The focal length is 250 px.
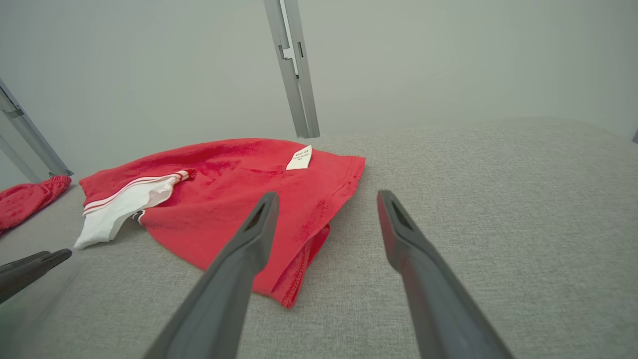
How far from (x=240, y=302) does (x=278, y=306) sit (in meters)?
0.133

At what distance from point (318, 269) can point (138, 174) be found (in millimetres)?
316

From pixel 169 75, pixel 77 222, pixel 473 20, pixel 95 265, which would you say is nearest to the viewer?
pixel 95 265

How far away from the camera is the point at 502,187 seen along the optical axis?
0.837 feet

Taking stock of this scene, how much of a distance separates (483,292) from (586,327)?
0.060 meters

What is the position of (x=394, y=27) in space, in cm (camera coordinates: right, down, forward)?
(18.5, -36.8, 58.8)

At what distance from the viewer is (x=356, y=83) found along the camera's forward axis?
0.672 metres

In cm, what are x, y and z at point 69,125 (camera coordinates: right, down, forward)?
(-91.4, -19.4, 86.2)

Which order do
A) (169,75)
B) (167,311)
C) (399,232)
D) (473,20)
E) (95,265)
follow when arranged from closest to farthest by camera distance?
1. (399,232)
2. (167,311)
3. (95,265)
4. (473,20)
5. (169,75)

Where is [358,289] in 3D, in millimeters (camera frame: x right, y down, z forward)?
(31, 85, 188)

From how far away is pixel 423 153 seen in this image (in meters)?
0.334

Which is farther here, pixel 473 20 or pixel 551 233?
pixel 473 20

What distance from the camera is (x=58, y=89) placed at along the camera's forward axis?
78.5 cm

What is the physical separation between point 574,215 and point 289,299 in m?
0.261

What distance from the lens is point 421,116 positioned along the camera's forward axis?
703mm

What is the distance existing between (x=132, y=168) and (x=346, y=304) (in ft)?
1.201

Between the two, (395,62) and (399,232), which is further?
(395,62)

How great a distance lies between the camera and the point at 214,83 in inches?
28.47

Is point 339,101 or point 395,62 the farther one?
point 339,101

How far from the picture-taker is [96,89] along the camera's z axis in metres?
0.773

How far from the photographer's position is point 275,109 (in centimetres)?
74.9

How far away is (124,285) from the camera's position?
0.747 feet
